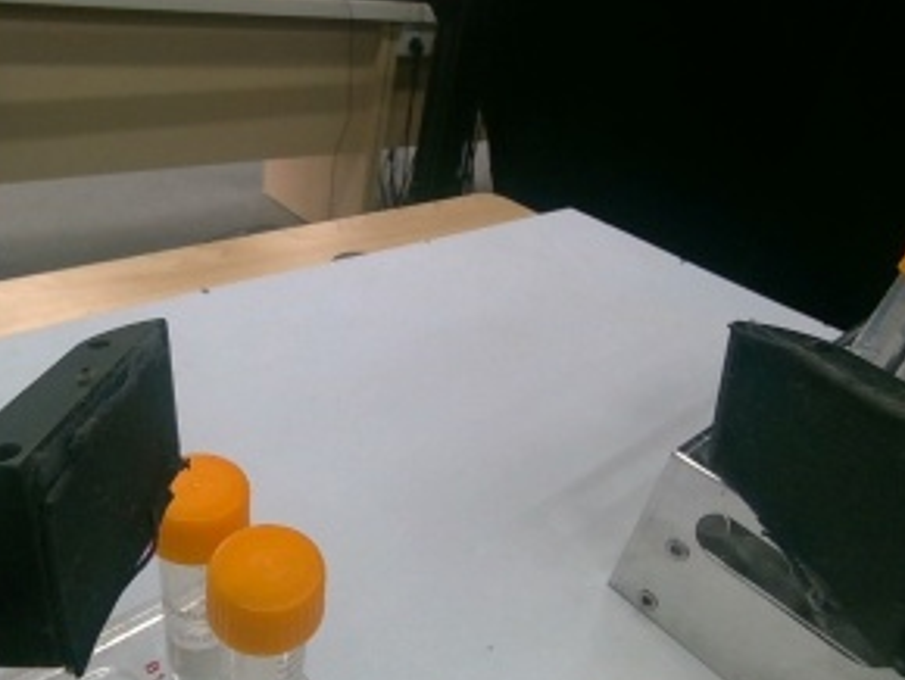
### How wide does the hand have to open to take the bright orange screw cap at (266, 566)?
about 1.9 cm

### What distance separates the centrifuge tube at (207, 516) from the camera?
about 12.6 cm

### What's the distance from my viewpoint to the bright orange screw cap at (266, 566)?
about 11.7 cm

